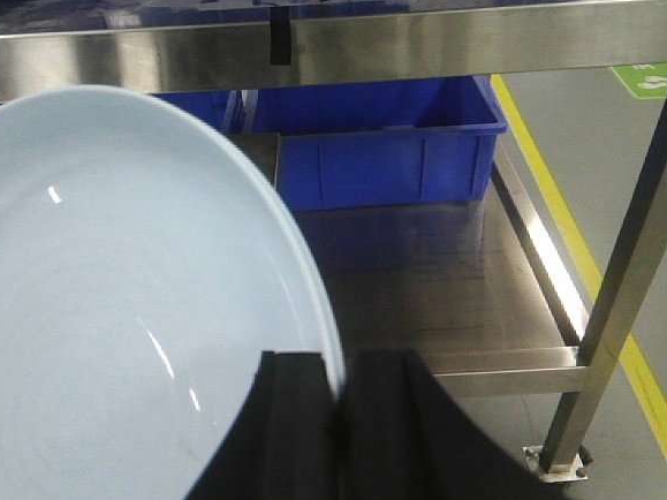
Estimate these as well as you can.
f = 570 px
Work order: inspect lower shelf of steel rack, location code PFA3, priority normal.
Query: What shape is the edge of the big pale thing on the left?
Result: Its edge is smoothly curved, like part of a circle or oval.
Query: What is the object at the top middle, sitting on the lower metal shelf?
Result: It is a blue plastic bin.
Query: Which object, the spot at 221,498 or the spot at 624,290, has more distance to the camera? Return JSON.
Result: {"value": "spot at 624,290"}
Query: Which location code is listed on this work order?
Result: PFA3
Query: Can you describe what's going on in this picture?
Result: A pale, glossy, plate-like dish fills the left side, with dark gripper fingers at the bottom of the view. Behind it is a metal rack or table with a lower shelf holding blue plastic storage. The grey floor to the right has a yellow line running along it.
